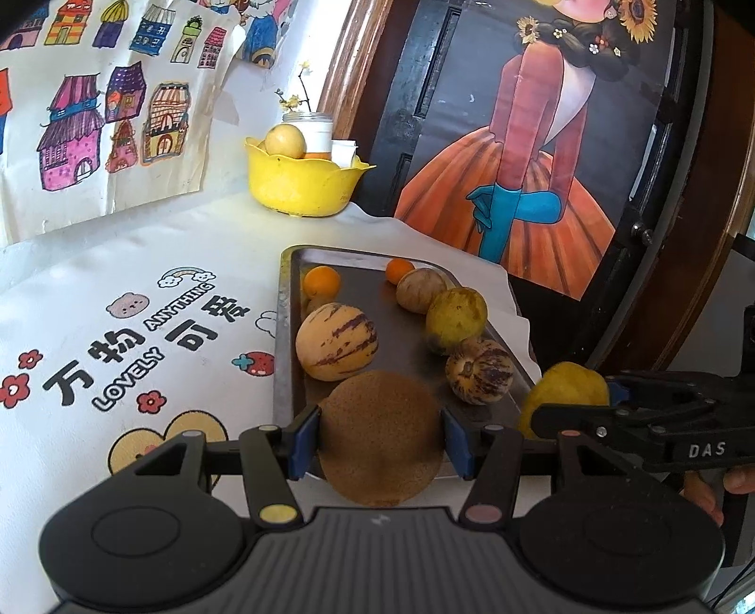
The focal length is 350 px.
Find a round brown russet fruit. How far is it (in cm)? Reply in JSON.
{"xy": [381, 433], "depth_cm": 12.0}
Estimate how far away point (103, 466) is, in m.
0.123
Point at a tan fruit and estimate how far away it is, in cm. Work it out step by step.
Location: (418, 288)
Edge pixels: (403, 308), (433, 270)
Span in the image = sqrt((433 - 403)^2 + (308 - 270)^2) = 48 px
Real span ≈ 4.8 cm
Depth = focal length * real span / span in the image = 350 * 4.8 / 48 = 35.0 cm
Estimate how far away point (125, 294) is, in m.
0.240
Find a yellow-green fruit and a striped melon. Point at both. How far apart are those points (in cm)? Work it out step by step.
Yellow-green fruit: at (457, 314), depth ≈ 28.1 cm
Striped melon: at (336, 339), depth ≈ 20.9 cm
Difference in the image plane ≈ 9.1 cm
Depth difference = 28.1 - 20.9 = 7.2 cm
Total distance = sqrt(difference in the image plane^2 + depth difference^2) = sqrt(9.1^2 + 7.2^2) = 11.6 cm
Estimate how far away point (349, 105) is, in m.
0.553
